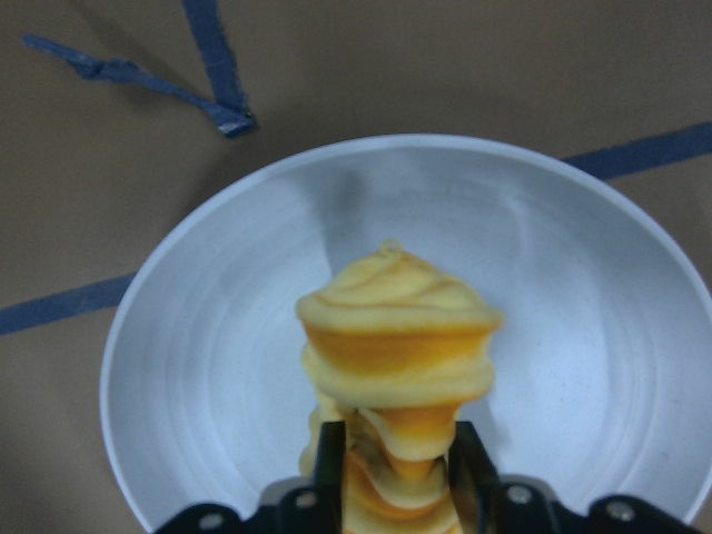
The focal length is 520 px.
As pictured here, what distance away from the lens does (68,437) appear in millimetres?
209

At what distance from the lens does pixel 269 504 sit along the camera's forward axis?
0.11 m

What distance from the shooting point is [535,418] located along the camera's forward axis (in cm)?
19.1

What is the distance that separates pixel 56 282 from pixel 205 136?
0.256ft

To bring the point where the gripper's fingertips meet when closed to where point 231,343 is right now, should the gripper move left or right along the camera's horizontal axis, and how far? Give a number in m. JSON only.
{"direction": "left", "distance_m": 0.056}

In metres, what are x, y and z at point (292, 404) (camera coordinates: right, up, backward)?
(-0.025, -0.051, -0.193)

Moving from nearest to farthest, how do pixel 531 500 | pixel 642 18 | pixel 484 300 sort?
pixel 531 500 < pixel 642 18 < pixel 484 300

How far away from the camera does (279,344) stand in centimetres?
18.4

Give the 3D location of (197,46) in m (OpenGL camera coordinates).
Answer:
(-0.047, 0.065, -0.152)

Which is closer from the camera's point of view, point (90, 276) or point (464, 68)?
point (464, 68)

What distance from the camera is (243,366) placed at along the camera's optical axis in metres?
0.19

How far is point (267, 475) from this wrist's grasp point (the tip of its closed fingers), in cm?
6.9

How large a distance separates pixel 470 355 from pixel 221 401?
10.0 centimetres

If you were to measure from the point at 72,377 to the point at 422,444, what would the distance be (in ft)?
0.46

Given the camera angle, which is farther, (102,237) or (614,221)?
(102,237)

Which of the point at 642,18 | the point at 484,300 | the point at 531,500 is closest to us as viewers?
the point at 531,500

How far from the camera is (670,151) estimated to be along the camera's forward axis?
0.510ft

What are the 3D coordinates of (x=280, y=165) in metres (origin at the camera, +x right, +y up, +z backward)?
(-0.021, 0.027, -0.138)

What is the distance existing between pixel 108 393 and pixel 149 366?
0.01m

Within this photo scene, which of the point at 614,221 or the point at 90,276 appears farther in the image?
the point at 90,276

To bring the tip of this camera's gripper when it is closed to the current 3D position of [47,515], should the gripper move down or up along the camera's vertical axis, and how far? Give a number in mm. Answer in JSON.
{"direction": "down", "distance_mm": 52}

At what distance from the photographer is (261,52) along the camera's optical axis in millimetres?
152

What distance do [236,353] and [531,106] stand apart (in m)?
0.13

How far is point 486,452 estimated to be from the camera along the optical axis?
135 mm

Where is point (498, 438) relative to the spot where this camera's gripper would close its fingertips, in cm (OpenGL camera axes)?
(4.1, -0.7, -3.5)

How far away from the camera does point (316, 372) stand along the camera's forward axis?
13.9 cm

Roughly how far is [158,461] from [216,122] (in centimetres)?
12.0
